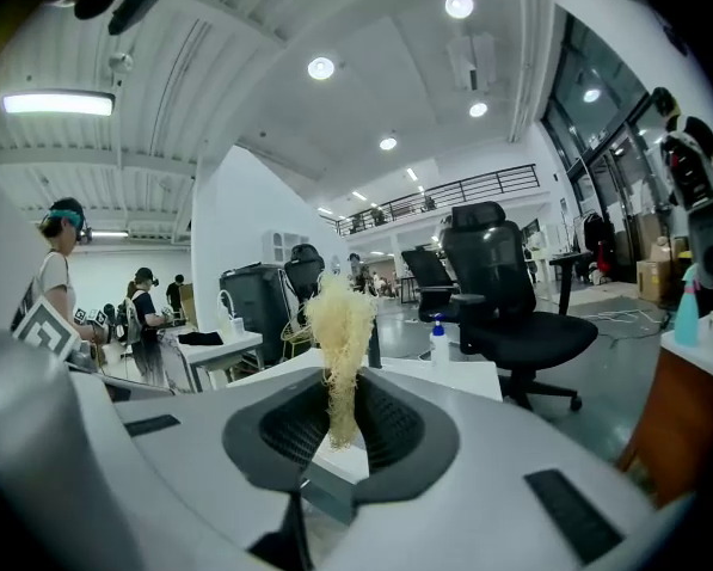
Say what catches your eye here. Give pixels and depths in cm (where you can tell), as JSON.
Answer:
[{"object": "blue-capped bottle", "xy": [443, 338], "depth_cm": 41.8}, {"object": "sponge", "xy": [342, 332]}]

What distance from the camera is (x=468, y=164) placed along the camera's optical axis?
4.507m

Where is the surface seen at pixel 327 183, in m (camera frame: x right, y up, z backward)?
(-1.148, 4.179, -6.679)

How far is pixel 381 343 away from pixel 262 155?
6.609m

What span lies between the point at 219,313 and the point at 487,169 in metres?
7.038

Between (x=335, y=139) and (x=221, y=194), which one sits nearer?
(x=221, y=194)

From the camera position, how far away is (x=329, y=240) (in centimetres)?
450.1

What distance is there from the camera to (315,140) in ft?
15.450

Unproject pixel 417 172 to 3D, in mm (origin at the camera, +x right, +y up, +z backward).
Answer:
(2174, 3939, -5532)

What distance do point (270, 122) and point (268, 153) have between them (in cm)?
132.1

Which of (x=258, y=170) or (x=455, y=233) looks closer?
(x=455, y=233)

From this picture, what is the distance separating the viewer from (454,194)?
4.861 metres

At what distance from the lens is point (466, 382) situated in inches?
14.46

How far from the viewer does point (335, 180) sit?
653.4cm

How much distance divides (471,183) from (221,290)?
257.28 inches

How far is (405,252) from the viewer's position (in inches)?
58.64

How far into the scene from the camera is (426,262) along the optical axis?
1533 mm

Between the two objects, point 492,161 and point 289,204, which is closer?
point 289,204
